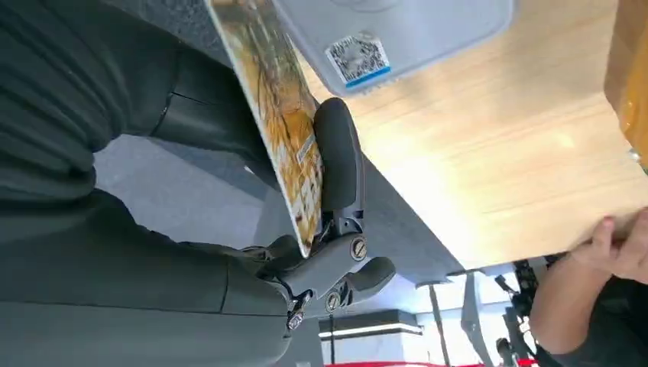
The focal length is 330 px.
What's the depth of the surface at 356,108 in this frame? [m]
0.225 m
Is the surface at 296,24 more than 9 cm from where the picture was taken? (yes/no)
yes
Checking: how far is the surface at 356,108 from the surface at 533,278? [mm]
1942 mm
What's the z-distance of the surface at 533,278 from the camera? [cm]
173.8 cm
